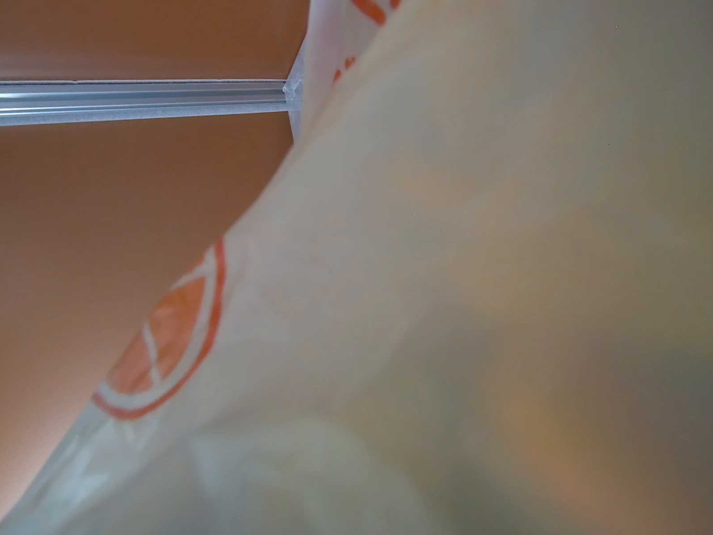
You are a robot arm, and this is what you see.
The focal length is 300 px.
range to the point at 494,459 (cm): 7.0
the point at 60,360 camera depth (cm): 49.0
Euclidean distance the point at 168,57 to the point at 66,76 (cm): 15.3
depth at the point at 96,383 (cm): 51.3
